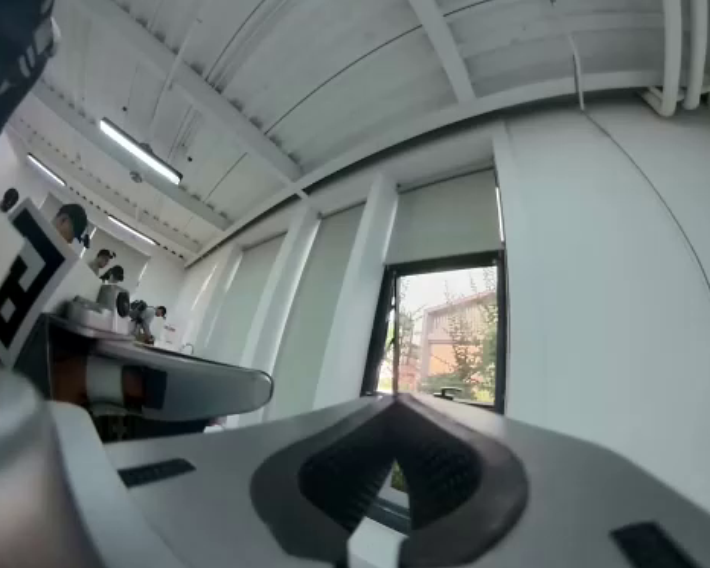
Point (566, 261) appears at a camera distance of 23.5 in.
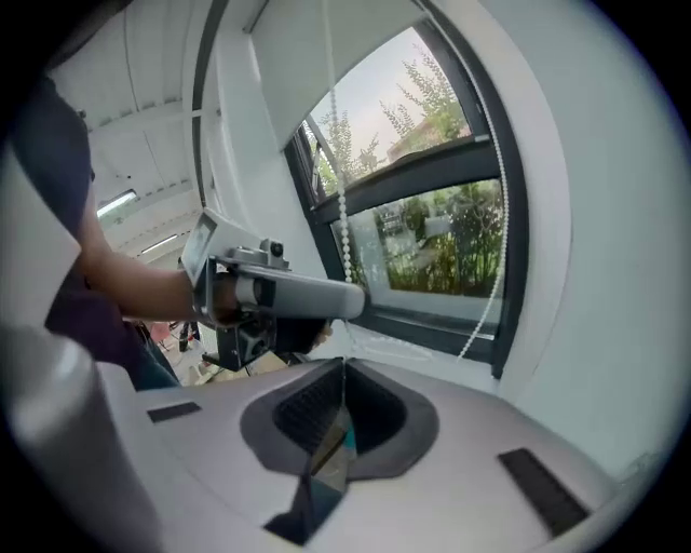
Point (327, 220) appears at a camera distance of 27.8 in.
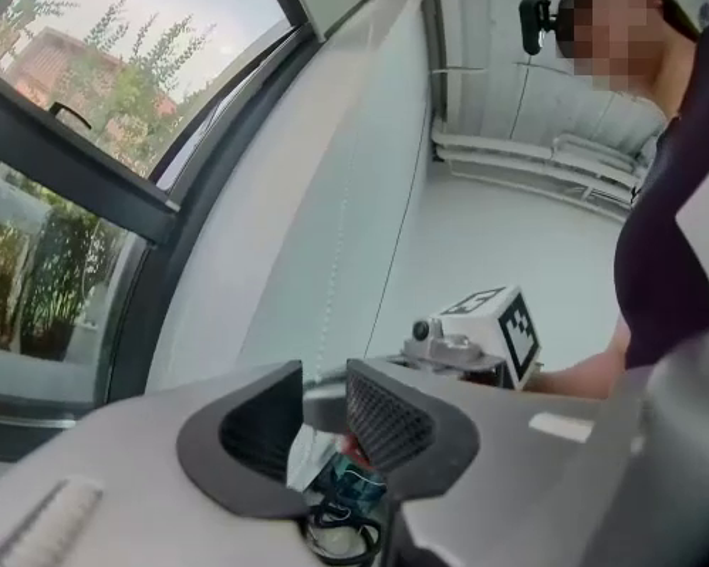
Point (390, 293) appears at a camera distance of 48.5 in.
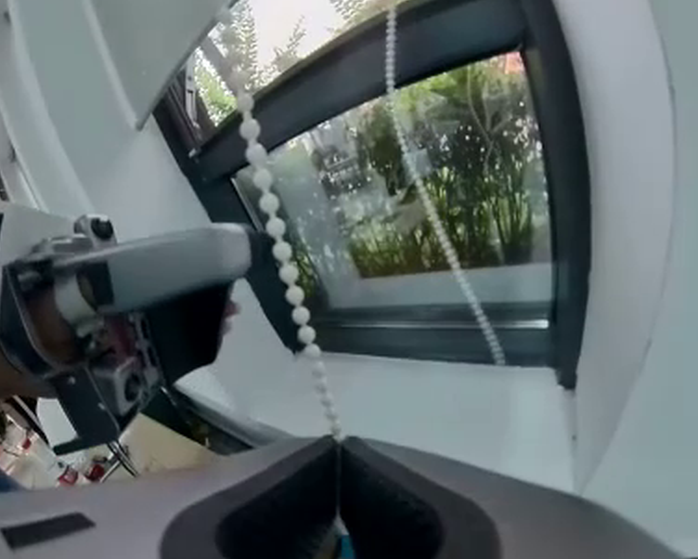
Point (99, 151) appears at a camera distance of 18.4 in.
